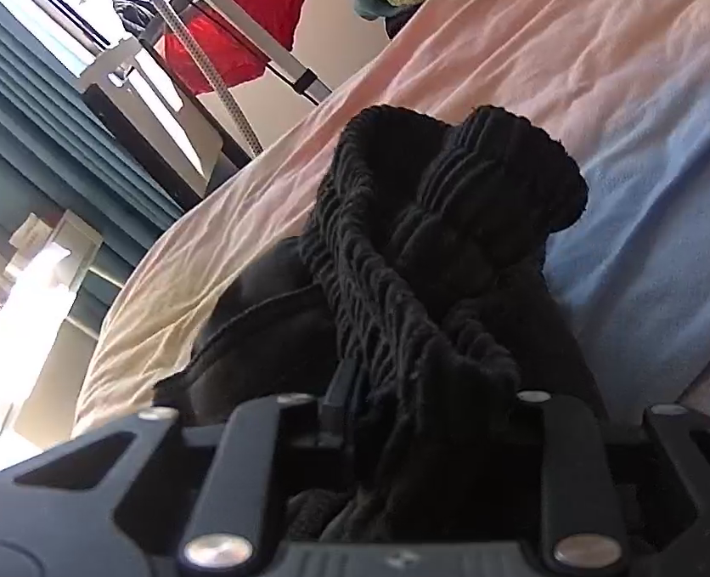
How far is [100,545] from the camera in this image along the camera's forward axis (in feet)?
0.195

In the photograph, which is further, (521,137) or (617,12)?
(617,12)

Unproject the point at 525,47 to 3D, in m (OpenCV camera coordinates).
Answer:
(0.131, -0.187, 0.456)

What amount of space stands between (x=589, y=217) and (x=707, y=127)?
3.06 inches

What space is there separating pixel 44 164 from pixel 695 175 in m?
2.132

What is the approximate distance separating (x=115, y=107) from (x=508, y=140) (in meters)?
1.098

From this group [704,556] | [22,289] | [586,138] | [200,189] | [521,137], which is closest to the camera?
[704,556]

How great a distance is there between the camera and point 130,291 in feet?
2.582

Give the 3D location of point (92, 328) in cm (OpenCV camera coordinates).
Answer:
(-99.7, 16.7, 226.6)

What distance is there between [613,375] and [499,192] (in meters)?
0.129

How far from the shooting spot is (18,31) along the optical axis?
1.671 m

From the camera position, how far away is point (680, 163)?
271 mm

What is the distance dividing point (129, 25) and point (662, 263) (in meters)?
2.060

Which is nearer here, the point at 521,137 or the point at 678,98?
the point at 521,137

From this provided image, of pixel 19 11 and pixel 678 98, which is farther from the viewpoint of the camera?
pixel 19 11

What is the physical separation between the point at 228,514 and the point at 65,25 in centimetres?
219.8

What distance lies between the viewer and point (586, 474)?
0.241ft

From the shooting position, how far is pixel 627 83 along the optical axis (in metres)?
0.349

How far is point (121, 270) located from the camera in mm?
2129

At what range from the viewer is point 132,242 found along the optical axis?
2.123m

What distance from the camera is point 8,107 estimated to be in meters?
1.847

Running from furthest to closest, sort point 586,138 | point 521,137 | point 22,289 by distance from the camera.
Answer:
point 22,289 → point 586,138 → point 521,137

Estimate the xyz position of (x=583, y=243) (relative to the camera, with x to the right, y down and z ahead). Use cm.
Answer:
(11.5, -2.1, 30.4)
